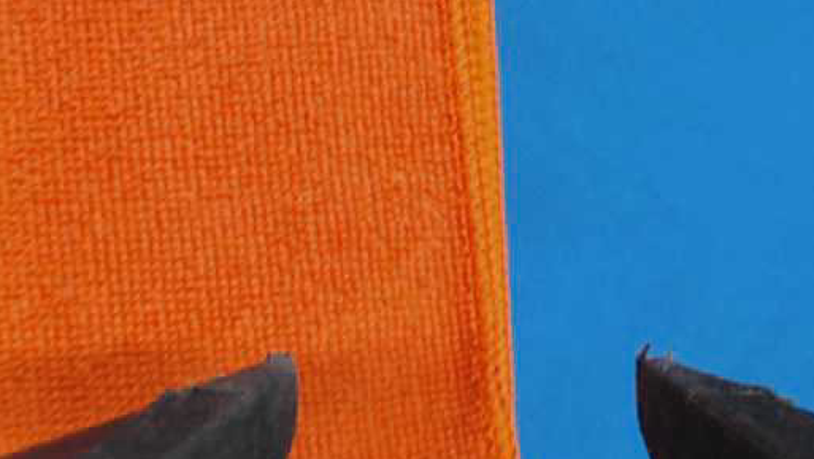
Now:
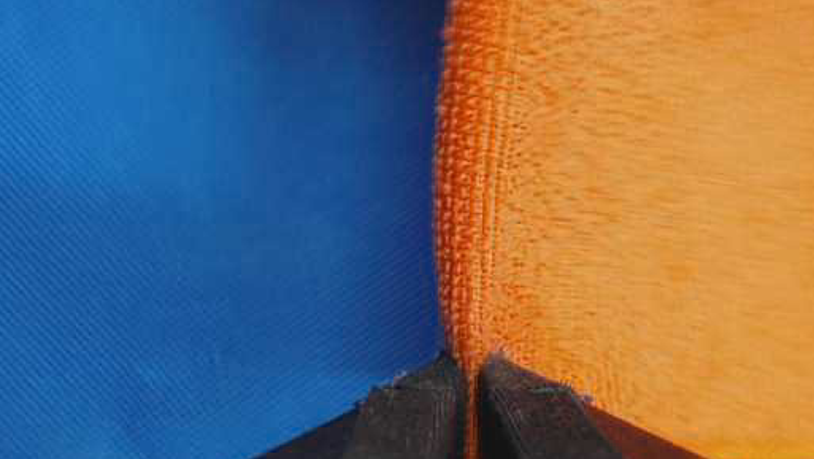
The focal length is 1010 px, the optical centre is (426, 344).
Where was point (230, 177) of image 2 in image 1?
out of view
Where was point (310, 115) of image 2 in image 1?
out of view
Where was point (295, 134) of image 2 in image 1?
out of view
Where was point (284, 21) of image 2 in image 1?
out of view
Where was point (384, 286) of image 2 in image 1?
out of view
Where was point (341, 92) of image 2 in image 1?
out of view
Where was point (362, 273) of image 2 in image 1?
out of view
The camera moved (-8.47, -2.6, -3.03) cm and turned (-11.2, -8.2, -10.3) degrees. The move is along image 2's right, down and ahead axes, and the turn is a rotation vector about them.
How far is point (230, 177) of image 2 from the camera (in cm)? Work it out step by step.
In image 1: out of view, so can't triangulate
Depth ≈ 21.6 cm
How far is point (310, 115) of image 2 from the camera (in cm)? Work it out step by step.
In image 1: out of view, so can't triangulate
Depth ≈ 21.6 cm
